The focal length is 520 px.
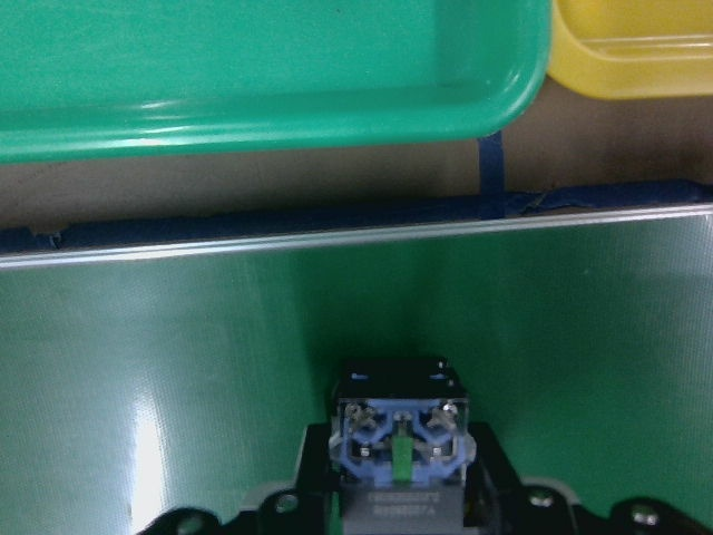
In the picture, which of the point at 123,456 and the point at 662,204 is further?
the point at 662,204

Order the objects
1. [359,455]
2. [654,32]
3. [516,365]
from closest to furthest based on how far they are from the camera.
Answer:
[359,455], [516,365], [654,32]

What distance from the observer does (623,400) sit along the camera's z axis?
0.161 m

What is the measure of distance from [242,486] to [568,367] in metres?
0.108

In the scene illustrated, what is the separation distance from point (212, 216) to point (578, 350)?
14.5 cm

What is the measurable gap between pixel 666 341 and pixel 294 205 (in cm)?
14.0

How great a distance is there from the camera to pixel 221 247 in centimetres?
14.8

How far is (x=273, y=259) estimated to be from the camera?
5.86 inches

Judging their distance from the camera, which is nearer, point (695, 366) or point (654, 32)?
point (695, 366)

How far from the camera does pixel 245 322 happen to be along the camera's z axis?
153mm

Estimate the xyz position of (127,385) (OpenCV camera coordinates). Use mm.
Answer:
(-69, 35, 155)

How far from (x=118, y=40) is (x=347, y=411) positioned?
16.1 centimetres

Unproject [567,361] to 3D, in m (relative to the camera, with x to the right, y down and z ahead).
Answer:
(0.064, 0.029, 0.158)

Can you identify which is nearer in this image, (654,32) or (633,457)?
(633,457)

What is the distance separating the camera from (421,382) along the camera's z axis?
0.467ft

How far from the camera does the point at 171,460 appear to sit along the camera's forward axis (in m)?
0.161

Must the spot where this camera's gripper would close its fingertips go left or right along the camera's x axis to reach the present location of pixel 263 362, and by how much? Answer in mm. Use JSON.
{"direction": "left", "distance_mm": 40}

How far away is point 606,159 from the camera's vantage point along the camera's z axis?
0.699 feet

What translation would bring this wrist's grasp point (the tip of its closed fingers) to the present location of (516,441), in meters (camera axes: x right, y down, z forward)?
(0.038, -0.003, 0.002)

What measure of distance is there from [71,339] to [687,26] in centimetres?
24.8

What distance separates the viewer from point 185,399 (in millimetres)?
157

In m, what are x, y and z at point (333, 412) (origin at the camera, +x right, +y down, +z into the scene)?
(-0.007, 0.039, 0.139)

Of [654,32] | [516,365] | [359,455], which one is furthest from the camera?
[654,32]

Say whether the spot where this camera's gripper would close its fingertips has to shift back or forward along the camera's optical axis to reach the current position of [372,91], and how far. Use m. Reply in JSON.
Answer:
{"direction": "forward", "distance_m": 0.037}

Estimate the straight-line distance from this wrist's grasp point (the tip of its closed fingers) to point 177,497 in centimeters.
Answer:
7.1

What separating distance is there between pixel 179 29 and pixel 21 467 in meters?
0.160

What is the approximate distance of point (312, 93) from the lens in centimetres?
19.9
